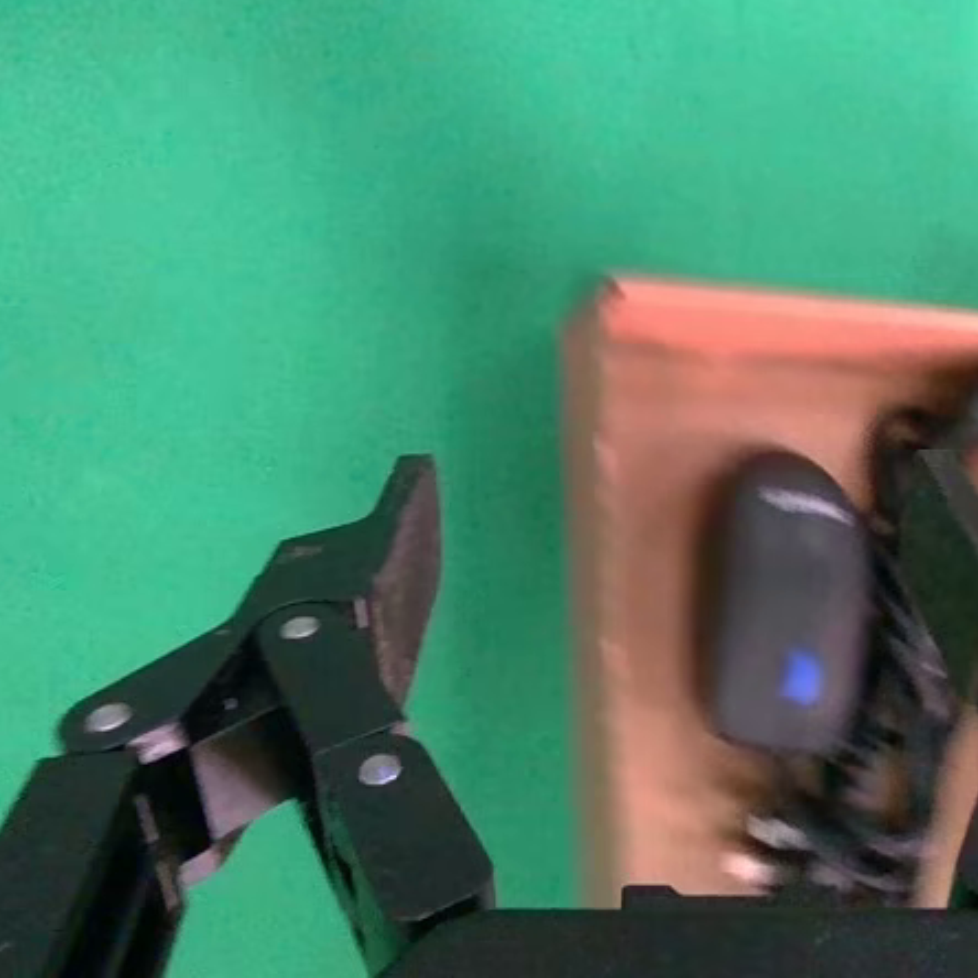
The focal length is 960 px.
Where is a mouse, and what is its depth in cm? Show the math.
Pixel: (785, 553)
Edges: (780, 752), (793, 452)
Span in pixels = √((793 - 780)² + (752 - 452)²) = 300 px
True span ≈ 10.2 cm
Distance = focal length · true span / span in pixels = 960 · 10.2 / 300 = 32.6 cm
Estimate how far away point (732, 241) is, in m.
0.40
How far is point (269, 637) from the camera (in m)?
0.11
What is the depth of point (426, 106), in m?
0.36
